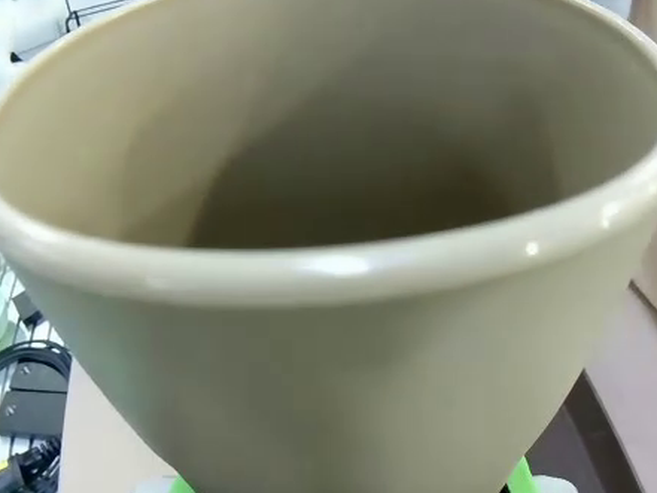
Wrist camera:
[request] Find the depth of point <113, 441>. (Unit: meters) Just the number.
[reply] 0.409
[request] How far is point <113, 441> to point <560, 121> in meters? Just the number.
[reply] 0.432
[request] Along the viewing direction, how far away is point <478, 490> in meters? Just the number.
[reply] 0.073
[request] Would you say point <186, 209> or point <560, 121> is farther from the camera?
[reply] point <186, 209>
